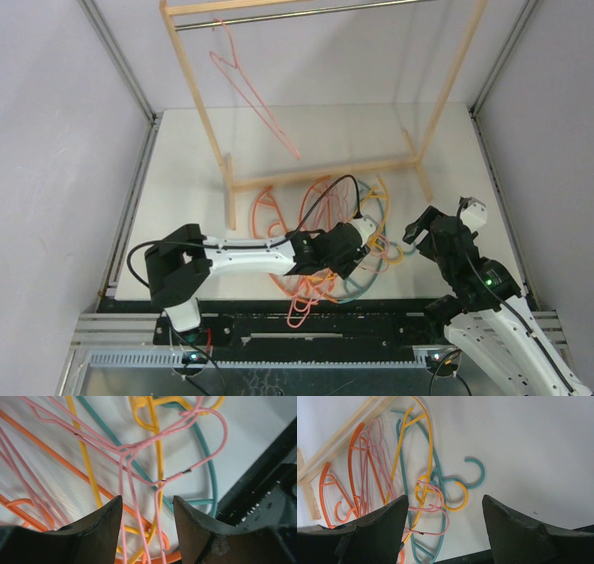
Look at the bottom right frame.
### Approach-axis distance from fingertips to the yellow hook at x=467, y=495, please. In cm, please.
7.7 cm.

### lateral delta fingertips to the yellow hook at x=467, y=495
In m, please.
0.040 m to the right.

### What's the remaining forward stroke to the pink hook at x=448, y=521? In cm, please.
4.4 cm.

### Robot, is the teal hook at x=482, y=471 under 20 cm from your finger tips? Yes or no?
Yes.

